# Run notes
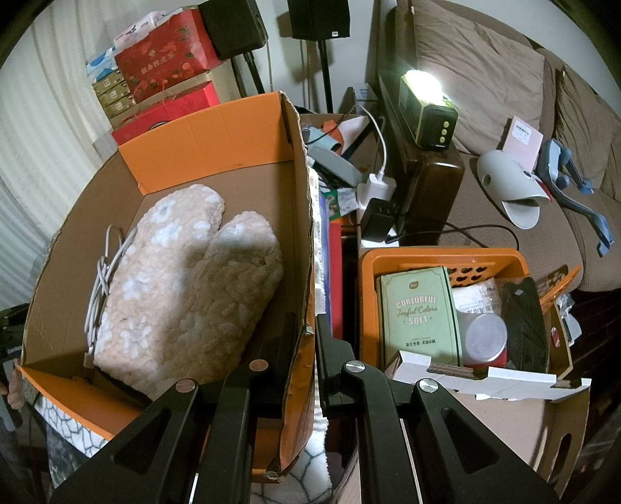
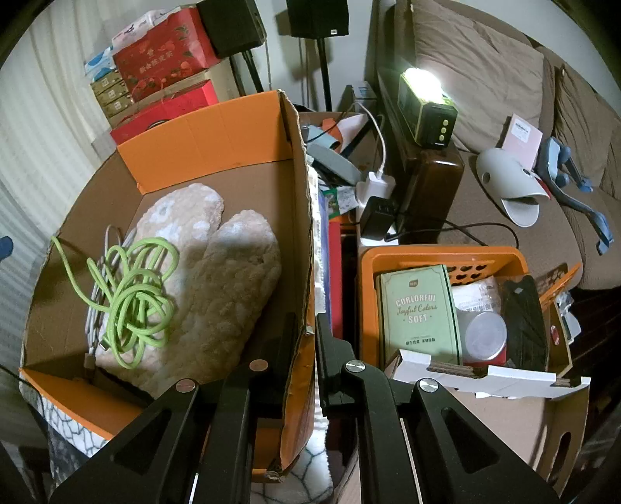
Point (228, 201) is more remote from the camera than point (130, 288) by 111 mm.
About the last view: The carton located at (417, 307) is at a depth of 228 mm.
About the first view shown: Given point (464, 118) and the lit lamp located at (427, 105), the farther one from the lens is point (464, 118).
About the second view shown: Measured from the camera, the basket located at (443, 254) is 257 mm away.
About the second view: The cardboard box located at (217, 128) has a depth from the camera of 238 mm.
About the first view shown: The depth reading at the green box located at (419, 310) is 225 mm.
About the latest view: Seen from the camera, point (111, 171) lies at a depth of 231 mm.
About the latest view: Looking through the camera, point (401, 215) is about 390 mm away.
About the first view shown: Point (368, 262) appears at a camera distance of 272 mm.
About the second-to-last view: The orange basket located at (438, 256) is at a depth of 258 mm.
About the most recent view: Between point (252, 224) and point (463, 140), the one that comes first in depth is point (252, 224).
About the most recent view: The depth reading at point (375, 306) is 247 mm.
